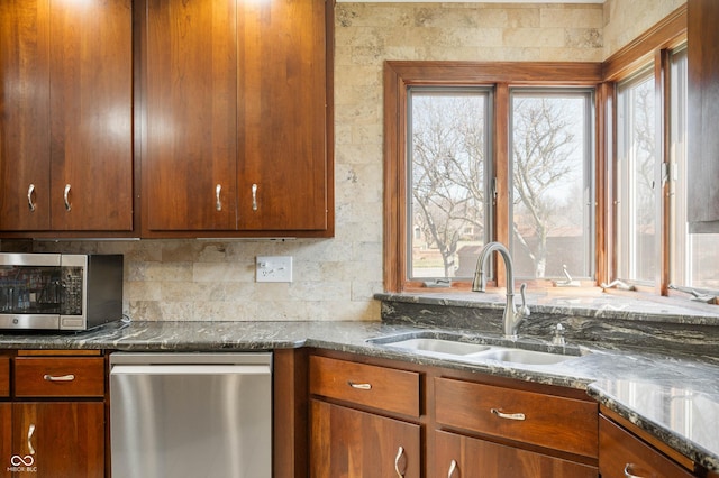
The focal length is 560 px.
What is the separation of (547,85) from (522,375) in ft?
5.32

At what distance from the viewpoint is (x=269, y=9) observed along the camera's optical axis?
2426 mm

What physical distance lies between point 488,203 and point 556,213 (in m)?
0.34

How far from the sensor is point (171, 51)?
7.96 feet

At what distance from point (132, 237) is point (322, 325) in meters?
0.93

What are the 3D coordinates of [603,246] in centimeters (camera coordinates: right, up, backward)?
(117, -4, -267)

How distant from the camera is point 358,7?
106 inches

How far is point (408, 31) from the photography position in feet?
8.83

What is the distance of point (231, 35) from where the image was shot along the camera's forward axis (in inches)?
95.2

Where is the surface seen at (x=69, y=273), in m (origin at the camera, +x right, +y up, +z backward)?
(-1.19, -0.14, -2.28)

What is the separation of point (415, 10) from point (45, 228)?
6.47ft

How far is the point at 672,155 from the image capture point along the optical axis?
2223mm

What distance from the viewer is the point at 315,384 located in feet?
7.14

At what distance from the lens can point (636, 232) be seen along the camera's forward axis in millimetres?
2512

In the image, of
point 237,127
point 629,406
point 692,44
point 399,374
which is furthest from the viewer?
point 237,127

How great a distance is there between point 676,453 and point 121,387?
186cm

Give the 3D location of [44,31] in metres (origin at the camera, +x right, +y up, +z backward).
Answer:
(-1.38, 0.91, -2.43)

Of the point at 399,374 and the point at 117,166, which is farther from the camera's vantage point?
the point at 117,166

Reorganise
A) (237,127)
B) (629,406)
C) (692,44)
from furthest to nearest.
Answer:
(237,127) > (692,44) > (629,406)

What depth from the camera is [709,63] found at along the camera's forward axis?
1.46 metres

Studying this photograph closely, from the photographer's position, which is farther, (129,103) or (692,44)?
(129,103)

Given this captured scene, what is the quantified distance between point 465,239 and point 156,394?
1.56 meters

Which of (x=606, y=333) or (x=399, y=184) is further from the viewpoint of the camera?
(x=399, y=184)
